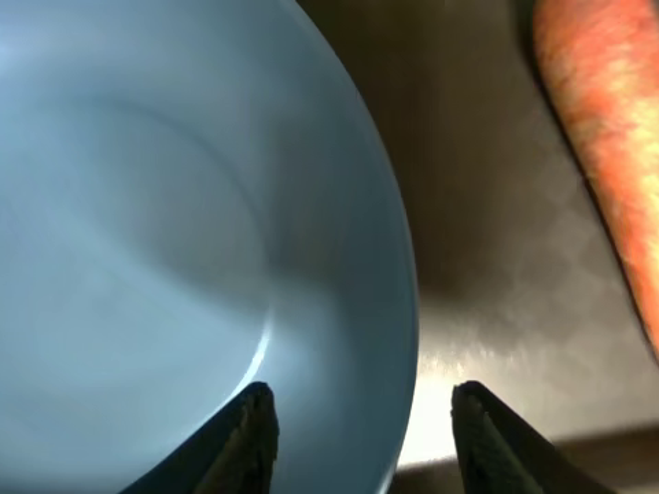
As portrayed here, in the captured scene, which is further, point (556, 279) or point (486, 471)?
point (556, 279)

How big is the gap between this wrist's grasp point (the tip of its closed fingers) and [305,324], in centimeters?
4.1

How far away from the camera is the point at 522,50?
0.127m

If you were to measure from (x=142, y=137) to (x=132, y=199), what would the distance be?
0.019 m

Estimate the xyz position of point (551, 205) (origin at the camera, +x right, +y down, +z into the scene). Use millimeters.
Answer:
(67, -13, 131)

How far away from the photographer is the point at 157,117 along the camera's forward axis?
13.4cm

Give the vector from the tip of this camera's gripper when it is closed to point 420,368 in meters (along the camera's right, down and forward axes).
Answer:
(0.024, 0.005, 0.047)

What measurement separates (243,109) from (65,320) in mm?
89

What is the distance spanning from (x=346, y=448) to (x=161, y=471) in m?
0.063

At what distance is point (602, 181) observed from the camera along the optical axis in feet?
0.372

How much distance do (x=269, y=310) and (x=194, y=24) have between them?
84mm

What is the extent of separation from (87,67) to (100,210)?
0.041 metres

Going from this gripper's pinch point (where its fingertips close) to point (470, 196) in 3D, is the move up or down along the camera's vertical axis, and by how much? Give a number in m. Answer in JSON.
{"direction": "up", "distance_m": 0.049}

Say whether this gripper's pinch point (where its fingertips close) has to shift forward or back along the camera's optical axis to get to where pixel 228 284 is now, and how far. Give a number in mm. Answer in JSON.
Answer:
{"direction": "forward", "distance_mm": 46}

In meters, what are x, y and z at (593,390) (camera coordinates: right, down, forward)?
(0.084, 0.046, 0.136)

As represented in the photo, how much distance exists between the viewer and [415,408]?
14.3 centimetres

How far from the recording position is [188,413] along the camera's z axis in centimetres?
14.6

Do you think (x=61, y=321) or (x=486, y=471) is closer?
(x=486, y=471)

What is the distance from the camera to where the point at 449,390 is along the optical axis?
0.141m

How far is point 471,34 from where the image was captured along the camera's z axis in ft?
0.422

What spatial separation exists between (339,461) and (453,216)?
0.252ft

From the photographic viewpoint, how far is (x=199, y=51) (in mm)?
123

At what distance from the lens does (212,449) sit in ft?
0.216

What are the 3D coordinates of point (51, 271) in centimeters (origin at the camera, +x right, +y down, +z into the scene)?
(-8.7, 0.8, 14.5)
